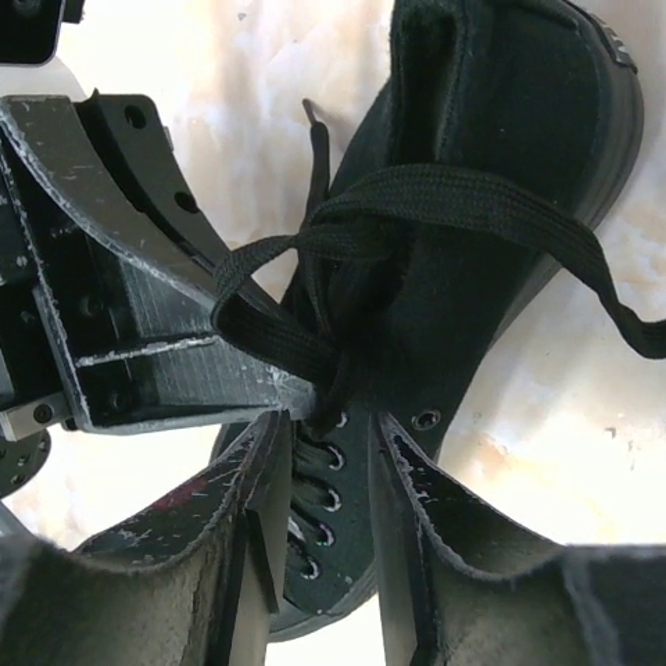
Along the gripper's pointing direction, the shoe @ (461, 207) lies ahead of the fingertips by 17 millimeters.
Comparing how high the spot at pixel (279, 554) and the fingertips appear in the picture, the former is lower.
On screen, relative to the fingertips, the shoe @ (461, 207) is higher.
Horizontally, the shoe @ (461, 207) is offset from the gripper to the right.
